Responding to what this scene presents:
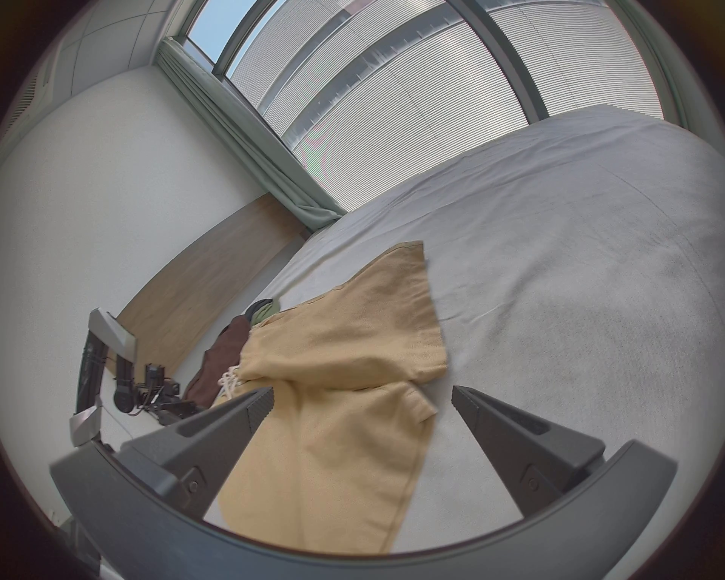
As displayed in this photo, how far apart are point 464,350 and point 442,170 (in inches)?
30.57

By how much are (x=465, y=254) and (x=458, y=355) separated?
0.142 metres

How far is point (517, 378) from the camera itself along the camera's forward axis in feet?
0.341

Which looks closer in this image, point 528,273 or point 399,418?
point 399,418

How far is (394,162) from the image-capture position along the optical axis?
1010 millimetres

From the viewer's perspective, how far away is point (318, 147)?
1.058 meters

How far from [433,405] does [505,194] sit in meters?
0.347

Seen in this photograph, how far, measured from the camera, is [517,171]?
0.300 m

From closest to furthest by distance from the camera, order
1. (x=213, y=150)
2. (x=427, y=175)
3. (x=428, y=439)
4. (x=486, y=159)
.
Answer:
(x=428, y=439) → (x=486, y=159) → (x=427, y=175) → (x=213, y=150)

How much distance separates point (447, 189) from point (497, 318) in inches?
17.33

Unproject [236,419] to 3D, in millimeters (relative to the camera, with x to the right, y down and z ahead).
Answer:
(-48, 49, 58)

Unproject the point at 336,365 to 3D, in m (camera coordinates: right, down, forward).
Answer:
(-0.023, 0.069, 0.174)

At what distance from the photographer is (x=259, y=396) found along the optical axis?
3.08 inches

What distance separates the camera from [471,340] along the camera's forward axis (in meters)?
0.148

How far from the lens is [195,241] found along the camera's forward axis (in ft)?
2.832

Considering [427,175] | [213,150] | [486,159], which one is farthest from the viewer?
[213,150]

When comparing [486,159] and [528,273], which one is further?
[486,159]

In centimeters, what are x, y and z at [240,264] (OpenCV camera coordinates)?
(-70.9, -15.3, 103.1)

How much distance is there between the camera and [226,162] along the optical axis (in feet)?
3.467

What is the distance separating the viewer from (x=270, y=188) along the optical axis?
115.1cm

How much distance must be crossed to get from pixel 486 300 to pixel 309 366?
18.9 centimetres

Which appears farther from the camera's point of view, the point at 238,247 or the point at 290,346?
the point at 238,247

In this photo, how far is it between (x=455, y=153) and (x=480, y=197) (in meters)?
0.841
